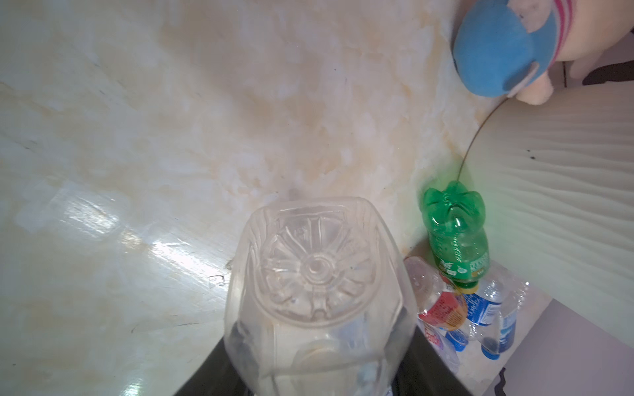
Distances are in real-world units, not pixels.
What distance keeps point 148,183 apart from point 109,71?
65mm

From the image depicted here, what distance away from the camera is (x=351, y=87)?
0.19 meters

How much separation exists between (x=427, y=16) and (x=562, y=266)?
25.1cm

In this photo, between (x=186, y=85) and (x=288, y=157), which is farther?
(x=288, y=157)

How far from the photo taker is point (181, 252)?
0.17 meters

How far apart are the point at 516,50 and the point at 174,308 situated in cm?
34.1

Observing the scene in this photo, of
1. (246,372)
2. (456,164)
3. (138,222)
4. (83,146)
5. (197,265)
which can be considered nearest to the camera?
(246,372)

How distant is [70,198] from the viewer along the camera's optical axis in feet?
0.45

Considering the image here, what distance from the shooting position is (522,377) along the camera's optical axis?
0.63 metres

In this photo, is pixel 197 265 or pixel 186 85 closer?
pixel 186 85

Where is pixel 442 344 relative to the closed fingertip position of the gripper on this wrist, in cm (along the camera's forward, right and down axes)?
(21.5, 17.1, 15.3)

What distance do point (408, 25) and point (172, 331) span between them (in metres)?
0.32

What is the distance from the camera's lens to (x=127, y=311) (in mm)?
170

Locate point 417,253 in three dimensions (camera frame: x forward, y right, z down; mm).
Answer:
(298, 131, 81)

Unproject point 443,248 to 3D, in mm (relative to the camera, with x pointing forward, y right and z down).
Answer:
(255, 141, 65)

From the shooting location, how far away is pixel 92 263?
0.15m

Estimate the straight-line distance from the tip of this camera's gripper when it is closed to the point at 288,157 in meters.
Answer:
0.12

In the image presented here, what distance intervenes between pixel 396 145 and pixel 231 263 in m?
0.19

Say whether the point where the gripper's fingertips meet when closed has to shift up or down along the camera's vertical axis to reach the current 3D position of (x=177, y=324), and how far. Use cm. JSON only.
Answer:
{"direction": "down", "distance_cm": 5.8}

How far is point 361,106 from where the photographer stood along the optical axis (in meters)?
0.20

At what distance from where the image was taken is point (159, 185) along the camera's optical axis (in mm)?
155

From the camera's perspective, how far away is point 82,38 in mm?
120

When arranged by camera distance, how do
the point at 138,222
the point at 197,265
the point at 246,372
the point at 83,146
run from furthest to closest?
the point at 197,265, the point at 138,222, the point at 83,146, the point at 246,372

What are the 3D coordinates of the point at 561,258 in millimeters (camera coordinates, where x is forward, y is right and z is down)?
(205, 223, 61)

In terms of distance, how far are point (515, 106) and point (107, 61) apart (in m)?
0.38

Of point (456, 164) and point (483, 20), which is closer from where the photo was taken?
point (483, 20)

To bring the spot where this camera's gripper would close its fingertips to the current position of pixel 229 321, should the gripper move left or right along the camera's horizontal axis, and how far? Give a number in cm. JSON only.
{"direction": "left", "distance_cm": 3.2}
